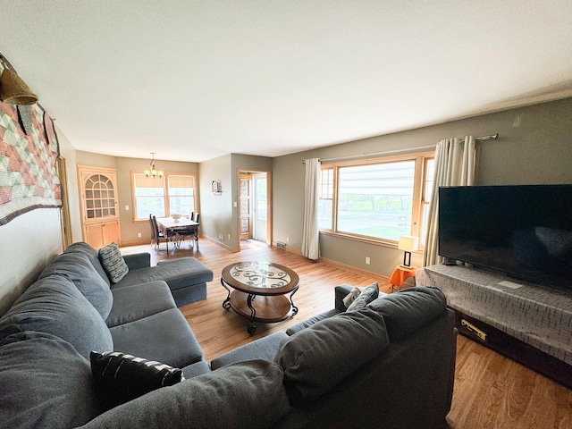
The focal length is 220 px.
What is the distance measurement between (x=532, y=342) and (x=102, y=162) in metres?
7.82

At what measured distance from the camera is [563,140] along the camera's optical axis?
2.08 metres

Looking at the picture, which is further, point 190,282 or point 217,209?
point 217,209

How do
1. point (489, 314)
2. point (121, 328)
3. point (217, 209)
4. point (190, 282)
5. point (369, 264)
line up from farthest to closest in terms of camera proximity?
point (217, 209), point (369, 264), point (190, 282), point (489, 314), point (121, 328)

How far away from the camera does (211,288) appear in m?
3.35

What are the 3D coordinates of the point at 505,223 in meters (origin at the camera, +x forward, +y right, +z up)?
(2.19, 2.15, -0.09)

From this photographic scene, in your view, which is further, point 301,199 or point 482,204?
point 301,199

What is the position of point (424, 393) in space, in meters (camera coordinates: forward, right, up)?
(1.18, 0.73, -0.95)

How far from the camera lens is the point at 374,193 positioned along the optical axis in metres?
3.79

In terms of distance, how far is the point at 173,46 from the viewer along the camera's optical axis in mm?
1417

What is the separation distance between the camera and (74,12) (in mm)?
1157

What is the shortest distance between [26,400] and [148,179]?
21.7ft

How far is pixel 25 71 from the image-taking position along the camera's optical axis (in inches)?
67.1

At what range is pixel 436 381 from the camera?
1.25 m

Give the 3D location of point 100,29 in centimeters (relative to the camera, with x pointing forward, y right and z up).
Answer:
(127, -106, 106)

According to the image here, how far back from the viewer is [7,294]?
1314 mm

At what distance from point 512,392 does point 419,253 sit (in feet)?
5.75

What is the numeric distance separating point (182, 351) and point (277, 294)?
1030mm

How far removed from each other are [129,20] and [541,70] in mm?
2783

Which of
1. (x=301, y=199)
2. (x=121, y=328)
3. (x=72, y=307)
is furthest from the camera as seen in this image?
(x=301, y=199)

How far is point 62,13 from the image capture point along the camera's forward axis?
116 cm

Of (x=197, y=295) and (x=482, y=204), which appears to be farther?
(x=197, y=295)

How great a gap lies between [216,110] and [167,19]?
1323 mm
